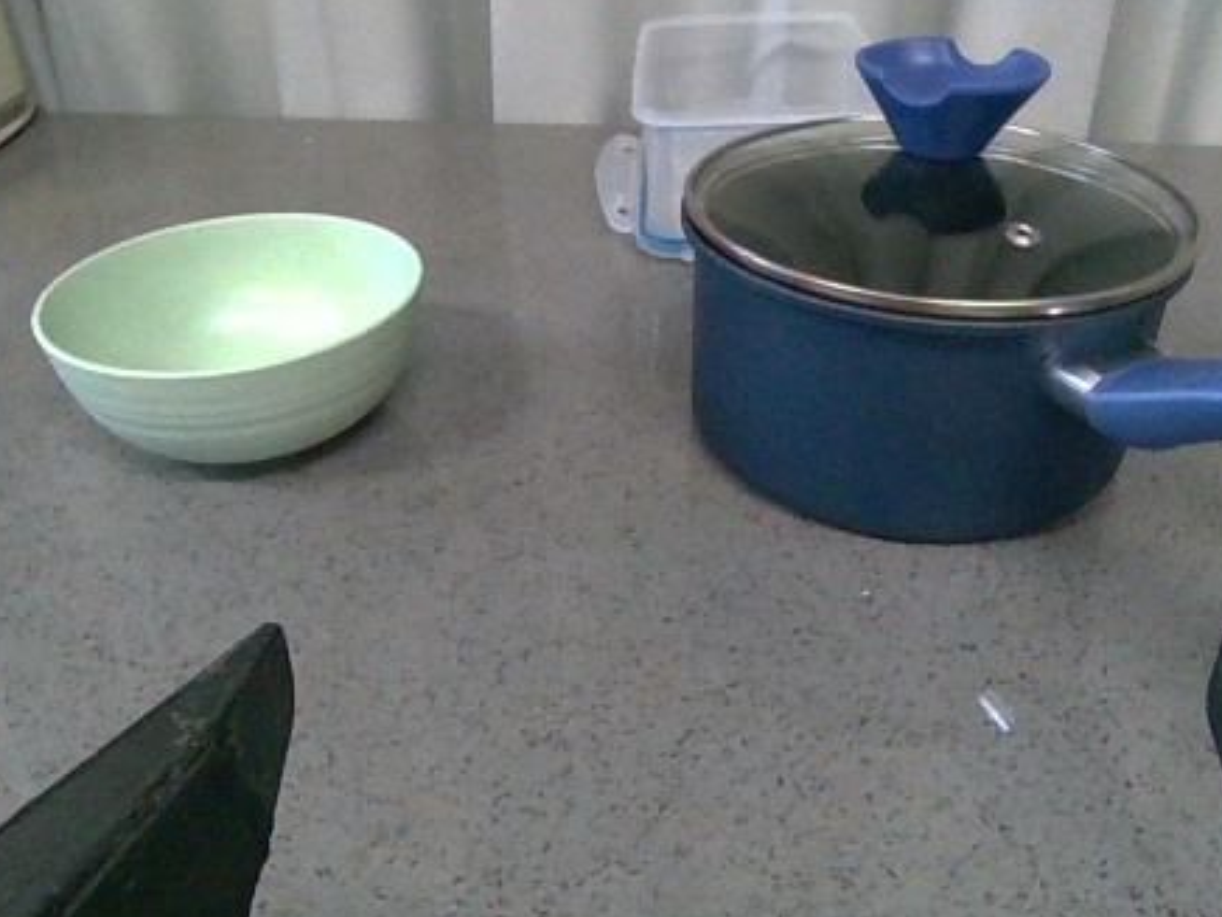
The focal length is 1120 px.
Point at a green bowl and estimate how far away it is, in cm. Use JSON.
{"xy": [234, 337], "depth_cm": 46.1}
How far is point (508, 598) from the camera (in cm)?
34.2
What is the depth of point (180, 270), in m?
0.449
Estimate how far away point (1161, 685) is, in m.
0.310
